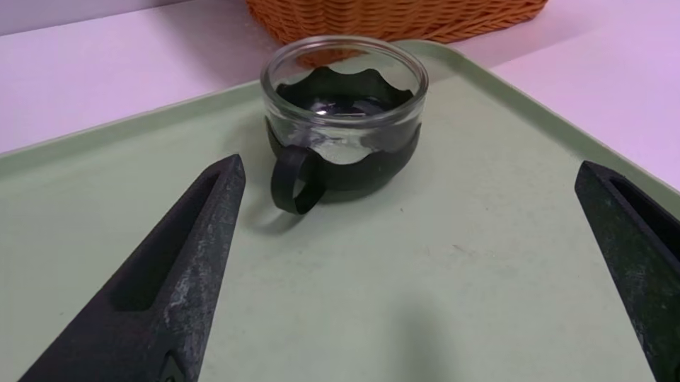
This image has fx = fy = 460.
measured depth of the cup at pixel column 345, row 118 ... 18.8 centimetres
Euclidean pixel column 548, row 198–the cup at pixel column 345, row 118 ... 11.7 centimetres
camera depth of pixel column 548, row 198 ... 22.8 centimetres
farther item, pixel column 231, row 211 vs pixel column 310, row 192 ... pixel column 310, row 192
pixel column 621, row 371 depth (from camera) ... 16.6 centimetres
